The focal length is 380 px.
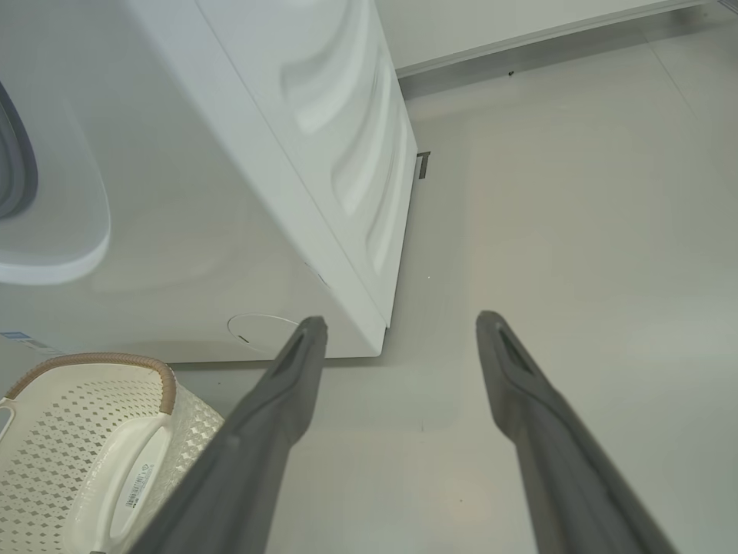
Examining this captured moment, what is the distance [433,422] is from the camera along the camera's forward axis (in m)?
0.40

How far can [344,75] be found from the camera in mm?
422

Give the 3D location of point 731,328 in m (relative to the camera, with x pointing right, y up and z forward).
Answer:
(0.375, -0.053, 0.348)

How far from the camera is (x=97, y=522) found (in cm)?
48.5

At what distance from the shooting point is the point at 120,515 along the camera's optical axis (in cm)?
46.8

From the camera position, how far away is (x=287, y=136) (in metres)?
0.31

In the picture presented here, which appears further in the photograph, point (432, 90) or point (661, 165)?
point (432, 90)

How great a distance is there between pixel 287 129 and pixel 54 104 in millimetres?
150

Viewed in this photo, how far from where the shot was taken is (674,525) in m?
0.27

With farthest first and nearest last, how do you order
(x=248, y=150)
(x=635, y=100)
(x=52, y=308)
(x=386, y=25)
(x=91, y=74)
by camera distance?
(x=386, y=25)
(x=635, y=100)
(x=52, y=308)
(x=248, y=150)
(x=91, y=74)

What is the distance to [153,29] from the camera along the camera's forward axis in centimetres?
20.1

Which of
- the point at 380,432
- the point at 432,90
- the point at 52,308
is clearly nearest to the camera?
the point at 380,432

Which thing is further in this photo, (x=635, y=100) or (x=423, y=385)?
(x=635, y=100)

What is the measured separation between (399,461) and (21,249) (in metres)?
0.46

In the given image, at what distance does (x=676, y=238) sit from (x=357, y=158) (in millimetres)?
405

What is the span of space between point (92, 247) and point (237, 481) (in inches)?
15.76

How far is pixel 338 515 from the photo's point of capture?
0.38m

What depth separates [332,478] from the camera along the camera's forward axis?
0.41 meters

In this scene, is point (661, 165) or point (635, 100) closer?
point (661, 165)

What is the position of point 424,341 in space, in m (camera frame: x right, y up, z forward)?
(0.070, -0.080, 0.464)

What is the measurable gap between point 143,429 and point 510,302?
527 millimetres

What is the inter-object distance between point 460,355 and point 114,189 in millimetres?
363

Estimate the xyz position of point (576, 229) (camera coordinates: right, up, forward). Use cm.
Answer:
(28.4, 6.4, 48.8)
